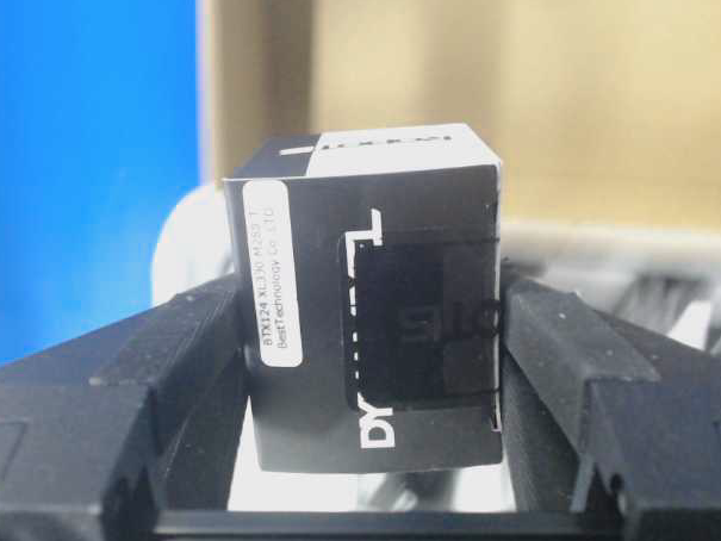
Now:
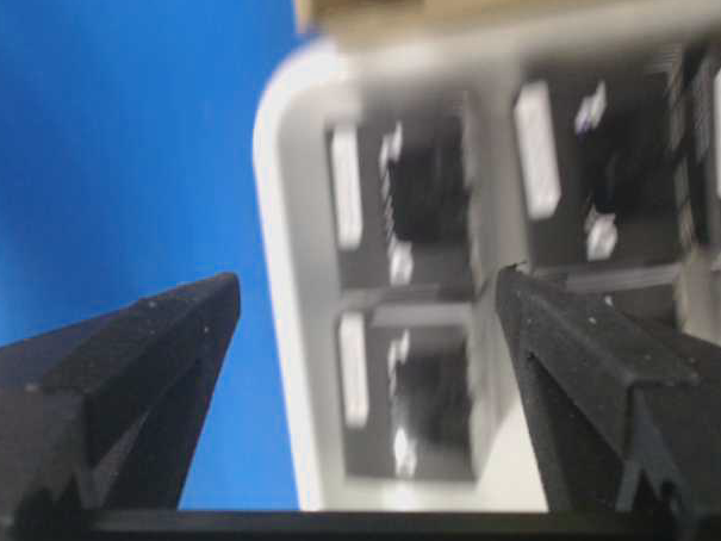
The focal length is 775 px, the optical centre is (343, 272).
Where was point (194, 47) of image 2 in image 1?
[137, 112]
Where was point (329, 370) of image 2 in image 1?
hidden
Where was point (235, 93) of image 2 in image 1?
[169, 160]
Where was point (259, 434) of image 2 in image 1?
hidden
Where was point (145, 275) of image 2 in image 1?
[69, 291]
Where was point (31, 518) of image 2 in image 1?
on the gripper
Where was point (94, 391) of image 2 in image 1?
on the gripper
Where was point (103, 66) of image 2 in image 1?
[48, 106]
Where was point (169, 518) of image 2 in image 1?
on the gripper
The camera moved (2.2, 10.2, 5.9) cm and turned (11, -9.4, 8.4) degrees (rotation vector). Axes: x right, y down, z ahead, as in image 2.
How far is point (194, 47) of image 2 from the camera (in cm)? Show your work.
Match in image 1: (137, 112)
Lens distortion: small
Corrected for the turn = (137, 112) rotated by (-11, 9.4, -8.4) degrees = (262, 286)
Parallax in y = 286 - 47 = 239 px
Pixels from centre = 286 - 272 = 14 px
Depth = (focal length * move down - pixels from centre * move ahead) / parallax = (775 * 10.2 - 14 * 5.9) / 239 = (7905 - 82.6) / 239 = 7822.4 / 239 = 32.7 cm
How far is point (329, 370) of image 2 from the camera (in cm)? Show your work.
Match in image 1: hidden, so can't triangulate
Estimated depth ~ 30.1 cm
